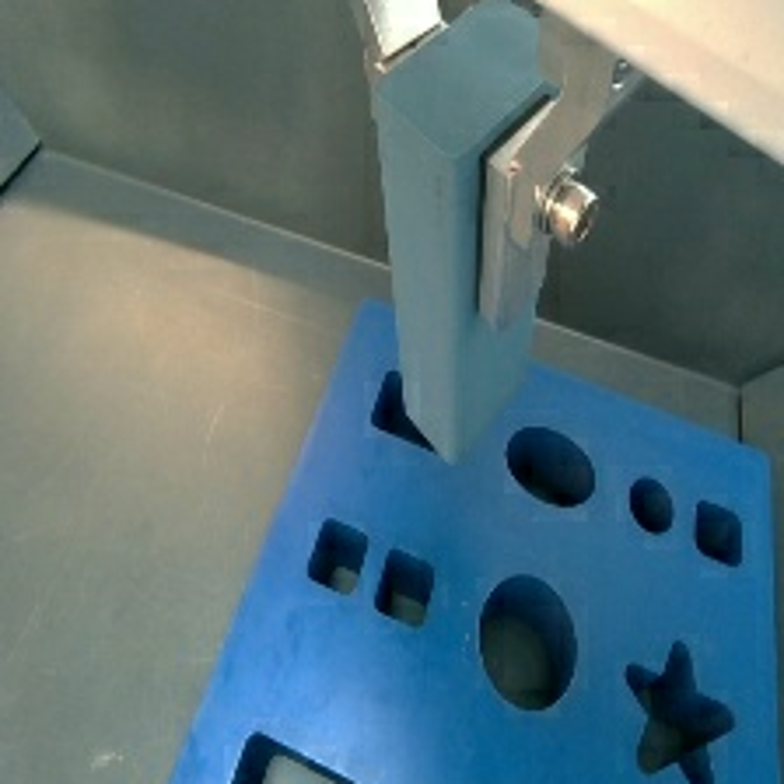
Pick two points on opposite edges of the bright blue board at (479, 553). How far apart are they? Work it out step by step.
Actual span ≈ 24.1 cm
Opposite edges: (264, 553), (771, 553)
Apparent span = 771 - 264 = 507 px
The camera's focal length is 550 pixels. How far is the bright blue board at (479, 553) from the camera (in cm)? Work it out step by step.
Depth = focal length * actual span / apparent span = 550 * 24.1 / 507 = 26.1 cm
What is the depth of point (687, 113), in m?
0.29
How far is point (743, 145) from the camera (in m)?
0.29
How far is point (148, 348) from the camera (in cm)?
35.2
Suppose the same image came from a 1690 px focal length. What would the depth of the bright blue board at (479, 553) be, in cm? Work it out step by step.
Depth = focal length * actual span / apparent span = 1690 * 24.1 / 507 = 80.3 cm
